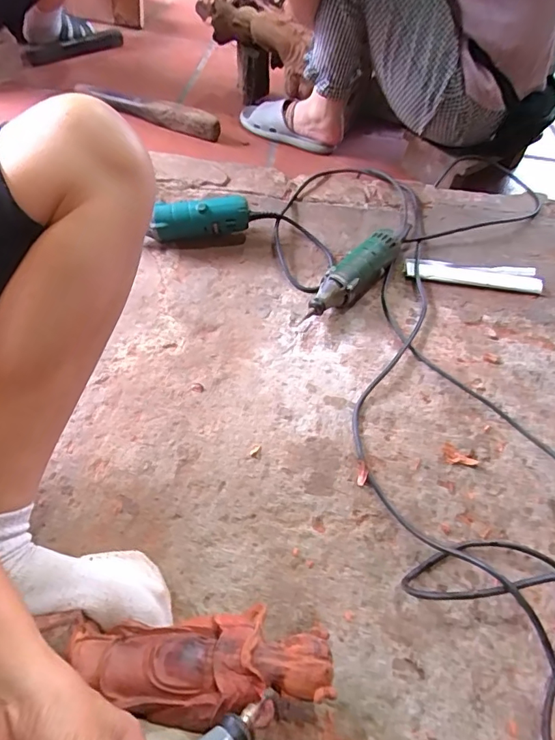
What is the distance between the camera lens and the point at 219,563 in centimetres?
45.3

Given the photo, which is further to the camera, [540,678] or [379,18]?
[379,18]

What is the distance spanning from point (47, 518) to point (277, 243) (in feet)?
1.67

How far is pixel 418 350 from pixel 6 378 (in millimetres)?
486

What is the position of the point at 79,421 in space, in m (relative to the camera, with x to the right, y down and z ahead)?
(-0.233, 0.061, 0.536)

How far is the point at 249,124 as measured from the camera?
1099 mm

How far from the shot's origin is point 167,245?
0.72m

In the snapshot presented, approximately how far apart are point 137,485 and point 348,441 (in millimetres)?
244

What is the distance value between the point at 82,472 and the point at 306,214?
1.742 feet

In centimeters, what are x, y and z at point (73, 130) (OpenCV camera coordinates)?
(-15.6, -18.3, 34.8)

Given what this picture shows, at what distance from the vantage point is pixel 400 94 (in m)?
0.89

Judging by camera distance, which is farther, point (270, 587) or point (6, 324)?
point (270, 587)

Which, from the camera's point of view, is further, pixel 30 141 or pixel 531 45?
pixel 531 45

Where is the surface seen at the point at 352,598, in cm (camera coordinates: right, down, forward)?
(7.1, 21.9, 43.5)

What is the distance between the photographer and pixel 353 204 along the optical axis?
2.581 ft

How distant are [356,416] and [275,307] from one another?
20.8 cm

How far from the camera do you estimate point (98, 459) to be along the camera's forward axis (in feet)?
1.68

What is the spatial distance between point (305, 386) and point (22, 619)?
1.267 ft

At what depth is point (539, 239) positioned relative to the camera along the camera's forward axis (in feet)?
2.46

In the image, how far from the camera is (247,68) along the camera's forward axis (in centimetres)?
110.5

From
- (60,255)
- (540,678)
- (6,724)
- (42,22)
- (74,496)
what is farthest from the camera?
(42,22)

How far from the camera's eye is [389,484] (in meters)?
0.51

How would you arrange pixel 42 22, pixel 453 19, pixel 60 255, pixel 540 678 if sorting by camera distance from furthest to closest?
pixel 42 22 → pixel 453 19 → pixel 540 678 → pixel 60 255
